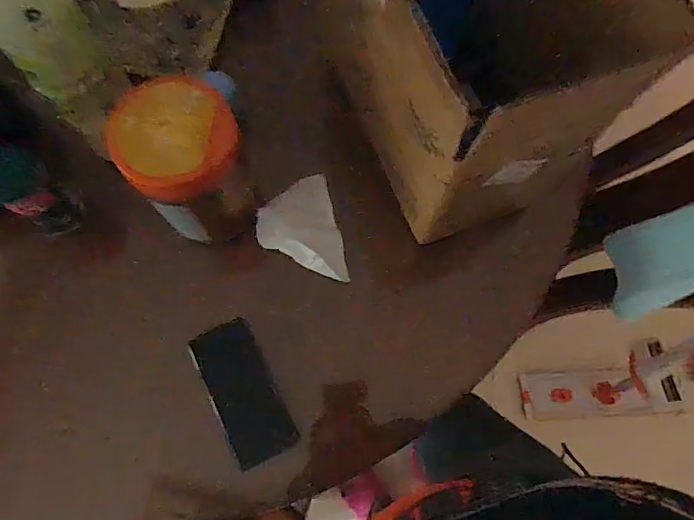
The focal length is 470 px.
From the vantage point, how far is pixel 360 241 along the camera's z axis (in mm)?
623

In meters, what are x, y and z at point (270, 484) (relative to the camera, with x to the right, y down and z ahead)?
(-0.090, 0.263, 0.547)

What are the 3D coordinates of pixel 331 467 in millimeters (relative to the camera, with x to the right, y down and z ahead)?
(-20, 249, 564)

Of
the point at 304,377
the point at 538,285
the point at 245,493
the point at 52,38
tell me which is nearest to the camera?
the point at 52,38

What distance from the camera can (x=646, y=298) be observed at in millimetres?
643

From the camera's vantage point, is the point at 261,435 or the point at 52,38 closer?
the point at 52,38

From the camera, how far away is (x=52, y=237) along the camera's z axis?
0.624 meters

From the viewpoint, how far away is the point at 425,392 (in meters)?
0.612

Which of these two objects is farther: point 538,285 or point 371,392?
point 538,285

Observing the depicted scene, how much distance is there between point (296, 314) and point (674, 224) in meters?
0.506

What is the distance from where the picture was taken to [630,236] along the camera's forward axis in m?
0.689

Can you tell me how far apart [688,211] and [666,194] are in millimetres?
116

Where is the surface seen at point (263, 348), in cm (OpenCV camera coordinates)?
(-10.6, 11.3, 59.4)

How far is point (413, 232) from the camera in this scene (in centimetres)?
62.9

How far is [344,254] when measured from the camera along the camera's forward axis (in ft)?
2.020

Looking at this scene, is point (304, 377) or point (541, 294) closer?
point (304, 377)

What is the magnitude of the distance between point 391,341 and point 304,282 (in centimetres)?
13.8

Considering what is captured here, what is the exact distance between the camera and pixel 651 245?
0.658 meters

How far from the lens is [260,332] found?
23.52 inches

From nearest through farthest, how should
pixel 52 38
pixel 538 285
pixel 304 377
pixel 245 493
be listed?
pixel 52 38, pixel 245 493, pixel 304 377, pixel 538 285

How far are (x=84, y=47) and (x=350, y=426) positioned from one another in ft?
1.726

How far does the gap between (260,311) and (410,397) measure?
22.1 centimetres

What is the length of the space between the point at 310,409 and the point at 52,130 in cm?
50.7
